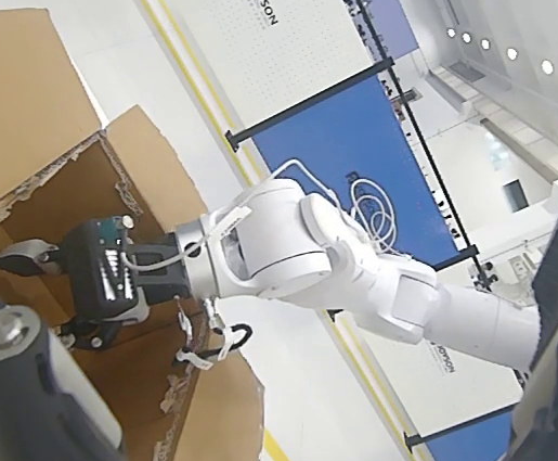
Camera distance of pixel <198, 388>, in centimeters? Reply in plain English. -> The z-distance from the camera to pixel <198, 388> is 49.9 cm.
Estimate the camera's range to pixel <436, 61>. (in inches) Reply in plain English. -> In this image, the depth of pixel <436, 61> is roughly 318.5 in.
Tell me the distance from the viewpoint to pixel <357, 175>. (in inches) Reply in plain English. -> The distance between the lens and pixel <357, 175> is 131.6 in.
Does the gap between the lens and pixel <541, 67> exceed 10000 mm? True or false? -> False
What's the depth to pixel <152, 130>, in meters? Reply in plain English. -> The estimated depth of pixel <152, 130> from the camera is 0.619 m.
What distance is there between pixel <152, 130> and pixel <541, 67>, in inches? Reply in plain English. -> distance from pixel <152, 130> to pixel <541, 67> is roughly 338.5 in
